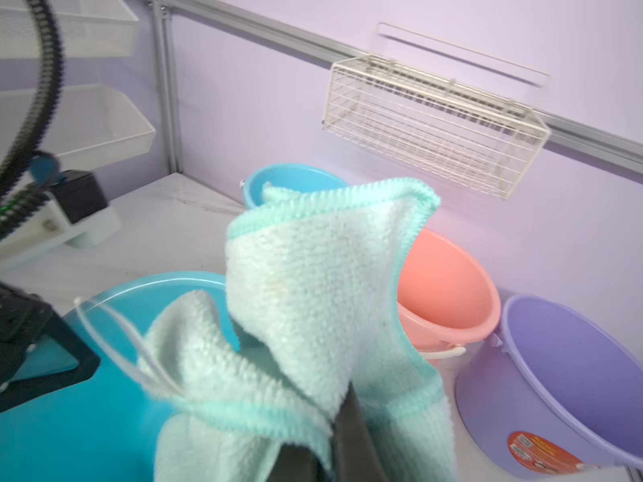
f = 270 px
[request] How far does point (555, 366) lie from the point of view of this shot (centimetres)?
[reply] 45.5
[request] What distance separates point (327, 62) from point (592, 104) (centimetres)?
[reply] 41.7
[request] Point (547, 88) is less than 100 cm from camera, true? Return a boolean.
[reply] true
[request] What's the depth to point (451, 246) (centimetres)?
[reply] 48.4
[request] Give me the depth of point (279, 441). In centimetres, please.
[reply] 6.3
[request] From this vantage point, how far off is point (327, 62) (centimetres)?
[reply] 50.5
[request] Can you tell how far point (589, 168) is from the camera (centimetres)?
[reply] 41.8
[request] So how far away from us is point (592, 104) in this picture (centimetres)?
[reply] 37.7
